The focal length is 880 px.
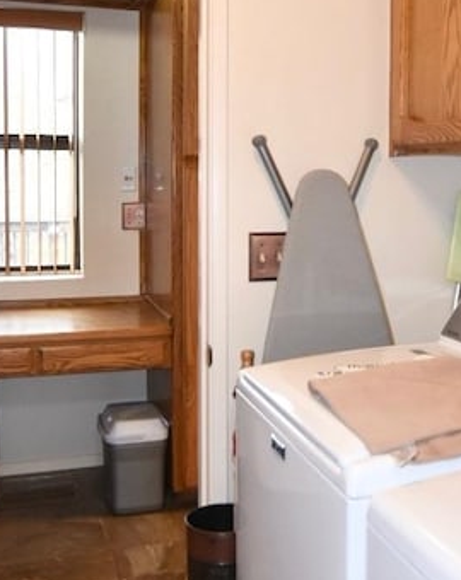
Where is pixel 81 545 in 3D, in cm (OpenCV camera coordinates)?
(-55, 95, 331)

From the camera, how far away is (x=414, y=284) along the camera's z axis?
7.38ft

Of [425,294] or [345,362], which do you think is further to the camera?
[425,294]

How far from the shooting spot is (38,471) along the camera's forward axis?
4.07 metres

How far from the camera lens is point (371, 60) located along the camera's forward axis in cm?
218

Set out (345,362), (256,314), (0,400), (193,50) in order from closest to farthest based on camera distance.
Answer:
(345,362) < (256,314) < (193,50) < (0,400)

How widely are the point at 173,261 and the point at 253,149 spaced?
4.60ft

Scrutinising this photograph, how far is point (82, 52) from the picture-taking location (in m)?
4.03

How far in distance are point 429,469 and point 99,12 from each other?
3.26 m

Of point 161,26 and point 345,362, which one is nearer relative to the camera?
point 345,362

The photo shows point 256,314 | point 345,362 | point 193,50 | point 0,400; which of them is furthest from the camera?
point 0,400

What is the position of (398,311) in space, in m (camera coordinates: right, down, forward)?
(0.44, 0.06, 2.25)

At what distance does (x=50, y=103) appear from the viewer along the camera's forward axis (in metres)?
4.04

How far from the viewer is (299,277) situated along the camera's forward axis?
2.11m

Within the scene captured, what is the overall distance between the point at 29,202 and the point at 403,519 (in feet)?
10.6

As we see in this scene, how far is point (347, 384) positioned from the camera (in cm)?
157

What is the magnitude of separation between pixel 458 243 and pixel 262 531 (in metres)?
0.97

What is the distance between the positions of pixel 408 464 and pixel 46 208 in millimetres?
3100

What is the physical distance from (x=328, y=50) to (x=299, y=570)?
1.27 metres

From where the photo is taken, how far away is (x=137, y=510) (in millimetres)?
3604

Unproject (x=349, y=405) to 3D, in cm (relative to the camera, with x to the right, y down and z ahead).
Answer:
(20, 19, 144)

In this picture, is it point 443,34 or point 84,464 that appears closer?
point 443,34

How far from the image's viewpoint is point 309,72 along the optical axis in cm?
214
